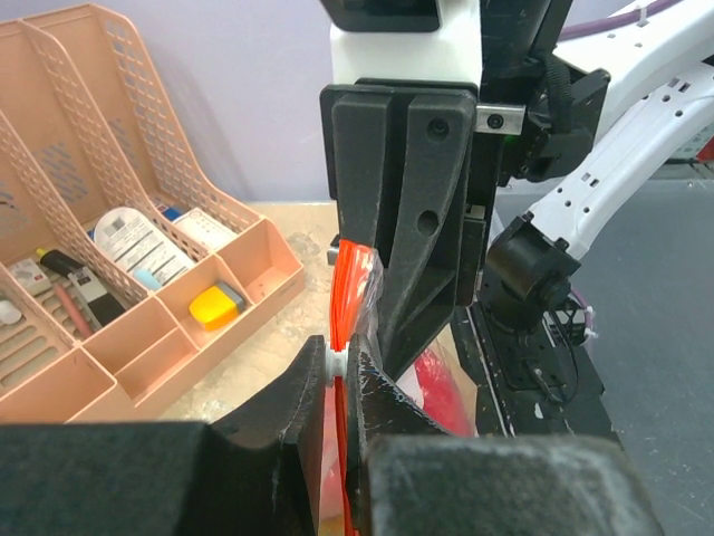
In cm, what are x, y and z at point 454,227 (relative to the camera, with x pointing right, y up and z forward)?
(3.8, 1.9, 18.1)

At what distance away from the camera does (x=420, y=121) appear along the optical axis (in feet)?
0.497

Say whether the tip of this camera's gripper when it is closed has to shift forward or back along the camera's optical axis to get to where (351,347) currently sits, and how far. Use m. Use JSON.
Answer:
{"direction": "back", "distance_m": 0.019}

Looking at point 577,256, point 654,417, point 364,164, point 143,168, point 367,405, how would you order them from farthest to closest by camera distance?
point 143,168, point 654,417, point 577,256, point 364,164, point 367,405

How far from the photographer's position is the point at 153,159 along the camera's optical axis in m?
0.631

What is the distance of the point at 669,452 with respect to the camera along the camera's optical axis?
44.9 cm

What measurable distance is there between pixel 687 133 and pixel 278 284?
1.548 ft

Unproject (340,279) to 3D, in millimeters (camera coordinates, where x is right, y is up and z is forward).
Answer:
(-8, -3, 161)

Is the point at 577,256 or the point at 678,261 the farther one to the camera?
the point at 678,261

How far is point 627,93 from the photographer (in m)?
0.287

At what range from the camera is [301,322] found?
54.5 cm

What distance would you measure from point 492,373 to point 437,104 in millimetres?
416

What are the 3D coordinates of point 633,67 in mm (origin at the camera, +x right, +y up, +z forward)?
(173, 130, 274)

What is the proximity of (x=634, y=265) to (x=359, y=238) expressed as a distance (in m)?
0.622

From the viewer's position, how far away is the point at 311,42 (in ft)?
1.862

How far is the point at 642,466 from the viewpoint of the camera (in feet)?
1.436

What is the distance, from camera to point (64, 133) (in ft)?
1.755

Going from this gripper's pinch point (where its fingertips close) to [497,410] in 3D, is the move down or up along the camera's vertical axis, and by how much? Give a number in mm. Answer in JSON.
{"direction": "down", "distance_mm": 130}

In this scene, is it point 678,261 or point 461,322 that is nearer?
point 461,322

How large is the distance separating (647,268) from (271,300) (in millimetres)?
545

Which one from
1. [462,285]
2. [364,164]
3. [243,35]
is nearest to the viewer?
[364,164]

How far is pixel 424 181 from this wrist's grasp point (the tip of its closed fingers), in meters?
0.066

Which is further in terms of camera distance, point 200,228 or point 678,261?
point 678,261

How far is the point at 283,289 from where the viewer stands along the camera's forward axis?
537 millimetres

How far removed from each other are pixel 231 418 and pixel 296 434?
0.059ft

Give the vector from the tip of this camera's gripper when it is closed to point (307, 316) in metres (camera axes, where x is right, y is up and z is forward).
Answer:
(-0.062, -0.032, 0.403)
